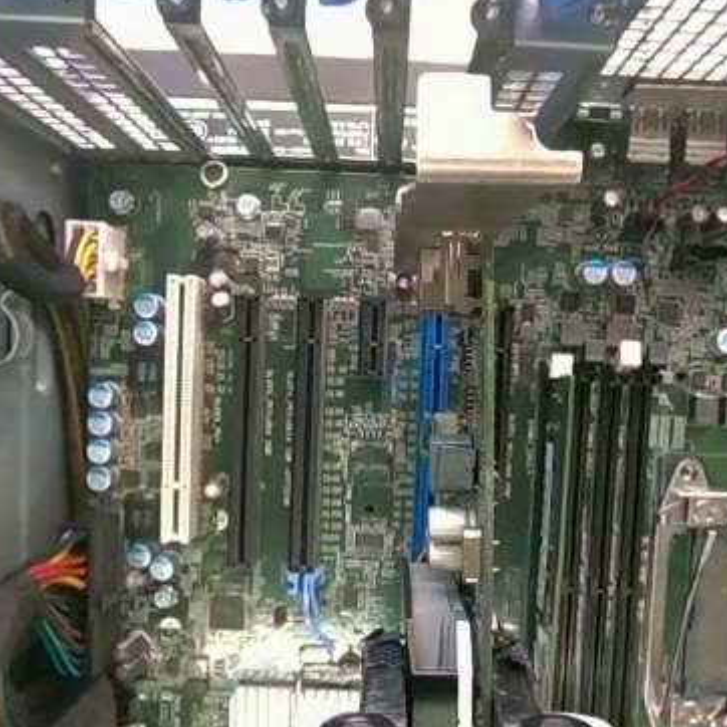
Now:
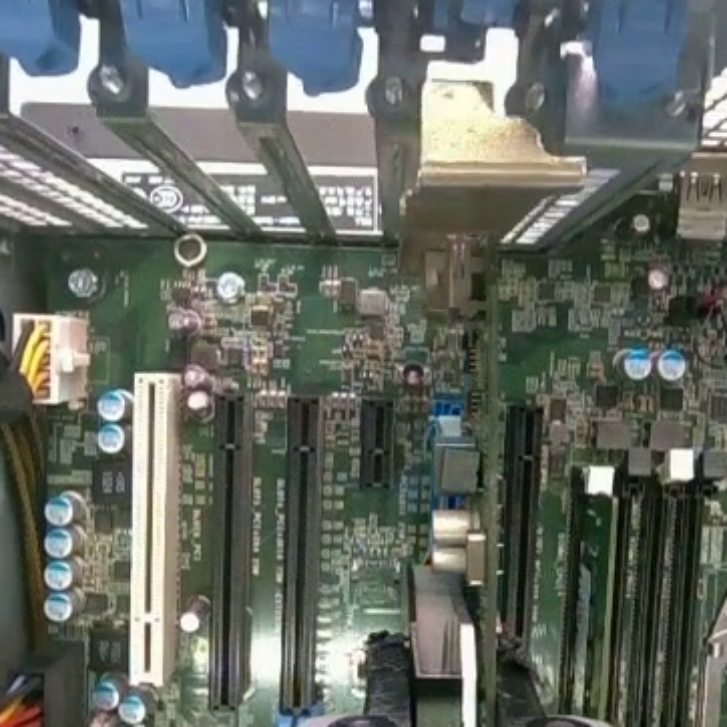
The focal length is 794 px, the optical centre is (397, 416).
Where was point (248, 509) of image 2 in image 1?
[261, 396]
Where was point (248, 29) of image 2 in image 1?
out of view
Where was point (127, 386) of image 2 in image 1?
[159, 289]
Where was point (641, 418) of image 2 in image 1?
[599, 320]
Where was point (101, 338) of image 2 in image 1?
[136, 249]
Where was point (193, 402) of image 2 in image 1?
[217, 300]
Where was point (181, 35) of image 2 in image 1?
out of view
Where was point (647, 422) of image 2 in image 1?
[604, 323]
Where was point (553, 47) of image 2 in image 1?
out of view
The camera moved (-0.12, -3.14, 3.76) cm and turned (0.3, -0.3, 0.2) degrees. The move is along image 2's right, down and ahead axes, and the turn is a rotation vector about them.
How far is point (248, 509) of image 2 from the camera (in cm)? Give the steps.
Same point in image 1: (261, 396)
Lens distortion: small
Corrected for the turn = (261, 396) rotated by (-0.3, 0.3, -0.2) degrees = (265, 401)
Shift in y = 401 − 509 = -108 px
Pixels from centre = 401 − 416 = -15 px
Depth = (focal length × move down − pixels from centre × move ahead) / shift = (794 × (-3.14) − (-15) × 3.76) / (-108) = (-2493.16 − (-56.4)) / (-108) = -2436.76 / (-108) = 22.6 cm
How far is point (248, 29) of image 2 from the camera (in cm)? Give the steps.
Same point in image 1: out of view, so can't triangulate
Depth by eye ≈ 11.1 cm
